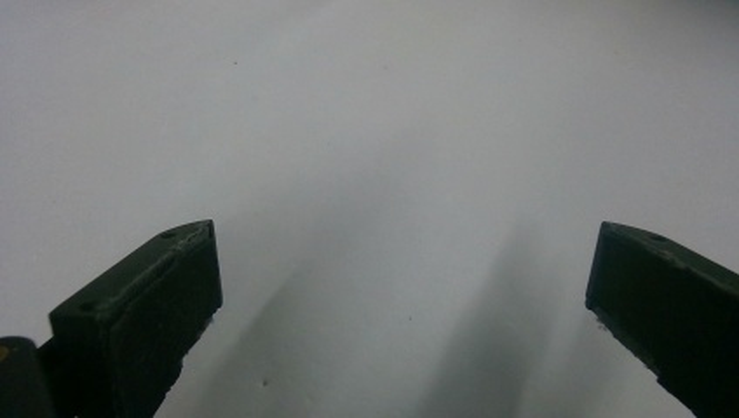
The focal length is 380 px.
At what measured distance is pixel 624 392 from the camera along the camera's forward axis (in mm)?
109

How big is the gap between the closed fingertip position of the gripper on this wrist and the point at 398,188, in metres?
0.031

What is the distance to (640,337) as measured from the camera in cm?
7.7

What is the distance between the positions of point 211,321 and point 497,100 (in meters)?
0.144

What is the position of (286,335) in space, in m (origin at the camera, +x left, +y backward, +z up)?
(0.025, -0.112, -0.037)

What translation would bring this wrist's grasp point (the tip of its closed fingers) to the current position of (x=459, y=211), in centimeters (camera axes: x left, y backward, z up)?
(-2.3, -2.4, 0.7)

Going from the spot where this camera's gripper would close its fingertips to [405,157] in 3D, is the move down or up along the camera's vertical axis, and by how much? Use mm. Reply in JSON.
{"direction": "up", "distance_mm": 28}

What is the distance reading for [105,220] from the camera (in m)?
0.127

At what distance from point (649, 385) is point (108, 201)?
182mm

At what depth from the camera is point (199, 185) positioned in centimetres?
13.6

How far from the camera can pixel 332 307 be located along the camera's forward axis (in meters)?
0.117

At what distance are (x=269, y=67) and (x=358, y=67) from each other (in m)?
0.040

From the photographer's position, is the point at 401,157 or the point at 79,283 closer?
the point at 79,283

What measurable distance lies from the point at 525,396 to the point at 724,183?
126 mm

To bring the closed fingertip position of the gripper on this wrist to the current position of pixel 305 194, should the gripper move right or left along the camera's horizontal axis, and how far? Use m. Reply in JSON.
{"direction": "left", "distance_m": 0.033}

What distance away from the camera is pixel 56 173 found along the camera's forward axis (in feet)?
0.441

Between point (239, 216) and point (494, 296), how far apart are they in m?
0.089

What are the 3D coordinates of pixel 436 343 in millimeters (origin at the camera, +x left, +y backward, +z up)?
(-20, -113, -40)

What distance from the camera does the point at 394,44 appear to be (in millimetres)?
184

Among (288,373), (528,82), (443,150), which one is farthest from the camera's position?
(528,82)

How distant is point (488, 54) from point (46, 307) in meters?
0.201

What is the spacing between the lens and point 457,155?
0.151 m

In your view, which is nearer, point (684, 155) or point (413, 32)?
point (684, 155)

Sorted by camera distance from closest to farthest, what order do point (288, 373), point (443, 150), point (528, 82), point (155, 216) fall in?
1. point (288, 373)
2. point (155, 216)
3. point (443, 150)
4. point (528, 82)

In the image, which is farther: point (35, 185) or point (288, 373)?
point (35, 185)

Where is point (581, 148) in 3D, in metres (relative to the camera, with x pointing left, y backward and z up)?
(-0.088, -0.156, 0.025)

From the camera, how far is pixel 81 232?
0.124 meters
